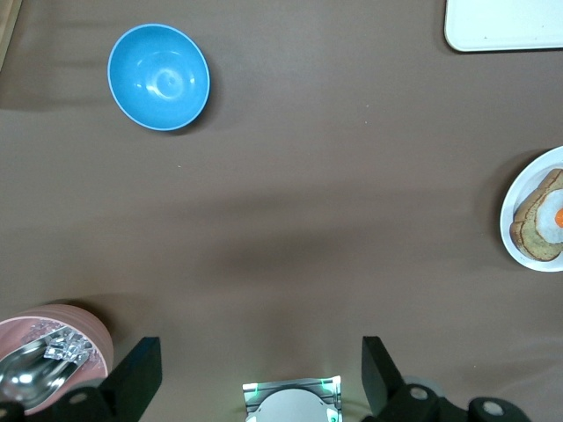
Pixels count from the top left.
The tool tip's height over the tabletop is 41.0 cm.
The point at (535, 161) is 2.7 cm above the tabletop.
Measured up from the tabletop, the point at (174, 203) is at 0.0 cm.
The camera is 55.1 cm above the tabletop.
